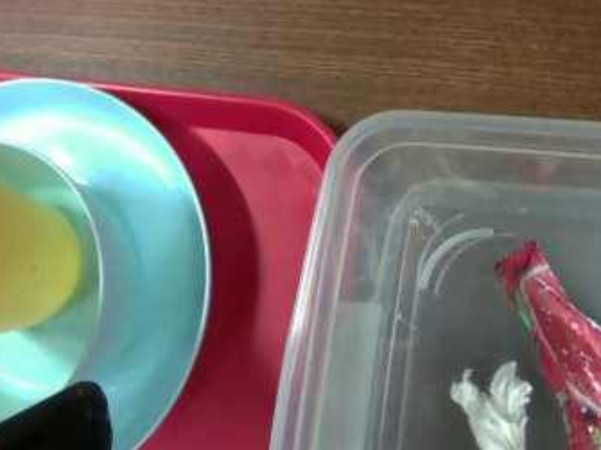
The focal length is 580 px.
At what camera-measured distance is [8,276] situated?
23.0 cm

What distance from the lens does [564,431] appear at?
8.49 inches

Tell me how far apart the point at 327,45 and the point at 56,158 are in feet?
0.453

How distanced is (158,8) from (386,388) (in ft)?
0.697

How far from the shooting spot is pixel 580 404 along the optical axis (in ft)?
0.667

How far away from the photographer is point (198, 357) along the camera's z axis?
0.268 meters

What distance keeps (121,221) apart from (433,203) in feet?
0.456

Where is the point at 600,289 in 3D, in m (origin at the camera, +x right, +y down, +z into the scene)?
(0.121, 0.026, 0.220)

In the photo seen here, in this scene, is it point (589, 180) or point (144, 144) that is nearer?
point (589, 180)

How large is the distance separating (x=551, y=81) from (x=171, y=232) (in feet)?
0.589

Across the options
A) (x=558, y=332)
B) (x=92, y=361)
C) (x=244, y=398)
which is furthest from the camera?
(x=244, y=398)

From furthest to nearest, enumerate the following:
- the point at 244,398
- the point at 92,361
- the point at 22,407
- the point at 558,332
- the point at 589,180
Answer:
the point at 22,407 → the point at 244,398 → the point at 92,361 → the point at 558,332 → the point at 589,180

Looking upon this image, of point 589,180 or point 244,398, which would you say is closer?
point 589,180

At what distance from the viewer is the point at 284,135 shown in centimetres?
26.4

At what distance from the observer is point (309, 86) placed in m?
0.271

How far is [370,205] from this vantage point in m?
0.170

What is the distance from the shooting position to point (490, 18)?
9.85 inches

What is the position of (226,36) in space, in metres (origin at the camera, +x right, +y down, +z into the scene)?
(-0.034, -0.091, 0.285)

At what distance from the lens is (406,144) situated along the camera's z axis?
0.152 meters

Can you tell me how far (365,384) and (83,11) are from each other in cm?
23.2

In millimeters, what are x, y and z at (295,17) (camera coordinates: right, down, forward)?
(-2, -99, 277)

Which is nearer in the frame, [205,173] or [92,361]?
[92,361]

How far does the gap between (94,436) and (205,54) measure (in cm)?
22.2
